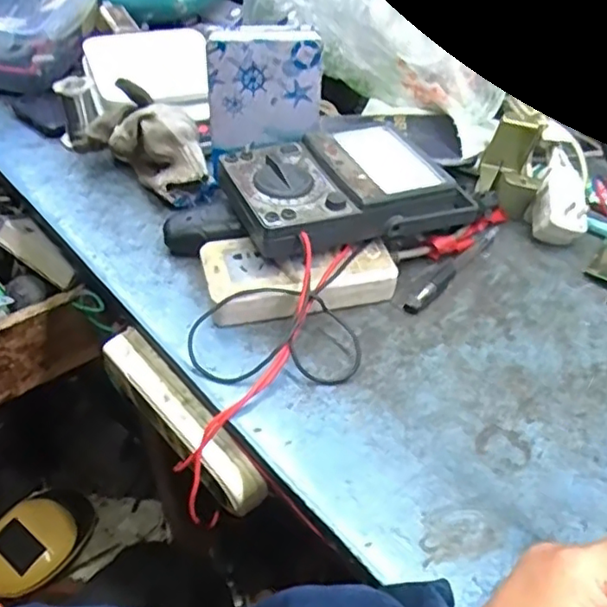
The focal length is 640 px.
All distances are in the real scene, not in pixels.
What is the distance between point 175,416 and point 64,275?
0.244 meters

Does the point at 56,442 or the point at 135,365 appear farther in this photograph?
the point at 56,442

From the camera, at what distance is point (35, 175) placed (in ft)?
2.063

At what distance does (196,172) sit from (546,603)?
438 mm

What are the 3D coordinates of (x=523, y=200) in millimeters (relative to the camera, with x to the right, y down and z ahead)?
(207, -97, 597)

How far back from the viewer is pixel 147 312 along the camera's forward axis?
50.9cm

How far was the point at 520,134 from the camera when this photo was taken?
0.616 metres

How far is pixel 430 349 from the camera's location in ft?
1.598

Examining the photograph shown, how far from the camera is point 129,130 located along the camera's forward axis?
22.74 inches

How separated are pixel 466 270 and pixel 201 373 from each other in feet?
0.805

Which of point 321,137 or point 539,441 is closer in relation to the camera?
point 539,441

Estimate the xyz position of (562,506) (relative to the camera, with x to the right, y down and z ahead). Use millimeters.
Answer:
(162, 127, 398)

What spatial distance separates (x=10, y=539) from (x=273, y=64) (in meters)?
0.926

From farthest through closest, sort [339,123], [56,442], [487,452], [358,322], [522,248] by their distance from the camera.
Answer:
[56,442] → [339,123] → [522,248] → [358,322] → [487,452]

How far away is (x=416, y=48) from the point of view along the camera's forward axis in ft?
1.838

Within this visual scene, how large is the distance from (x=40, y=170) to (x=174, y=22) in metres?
0.343

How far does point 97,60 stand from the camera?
0.722 metres

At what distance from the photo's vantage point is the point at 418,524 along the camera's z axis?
0.387m

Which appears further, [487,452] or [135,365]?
[135,365]

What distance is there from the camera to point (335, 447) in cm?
42.3

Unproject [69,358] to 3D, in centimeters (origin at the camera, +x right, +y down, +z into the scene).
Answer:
(-25.3, 5.9, 68.8)

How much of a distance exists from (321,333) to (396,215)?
10.9cm

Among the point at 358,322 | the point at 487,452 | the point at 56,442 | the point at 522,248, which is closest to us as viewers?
the point at 487,452
